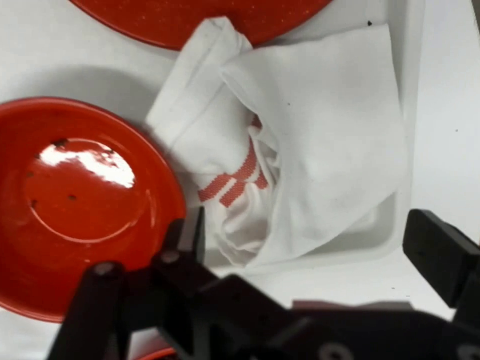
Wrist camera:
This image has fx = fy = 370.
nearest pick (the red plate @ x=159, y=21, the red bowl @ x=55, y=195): The red plate.
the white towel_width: 18.1cm.
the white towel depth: 26.7cm.
